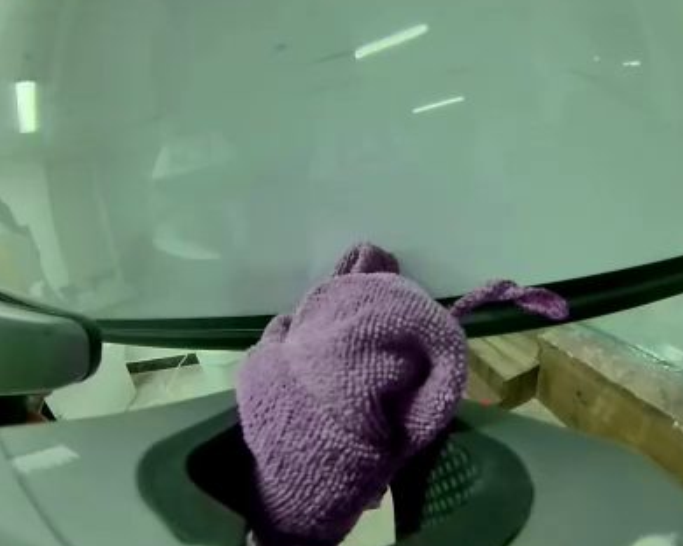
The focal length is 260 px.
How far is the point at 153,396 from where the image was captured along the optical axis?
4.335ft

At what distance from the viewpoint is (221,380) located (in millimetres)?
1021

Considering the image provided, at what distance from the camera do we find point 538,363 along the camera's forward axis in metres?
0.818

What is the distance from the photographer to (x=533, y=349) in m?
0.880

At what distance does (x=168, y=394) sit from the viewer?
130.5cm

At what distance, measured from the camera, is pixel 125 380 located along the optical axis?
1.269m

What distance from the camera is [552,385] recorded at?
0.767m

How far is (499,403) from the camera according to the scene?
0.832 metres

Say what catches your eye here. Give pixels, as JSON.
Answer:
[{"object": "purple cloth", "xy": [351, 399]}]

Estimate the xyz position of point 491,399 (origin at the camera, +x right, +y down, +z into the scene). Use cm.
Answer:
(54.8, 47.3, 85.6)
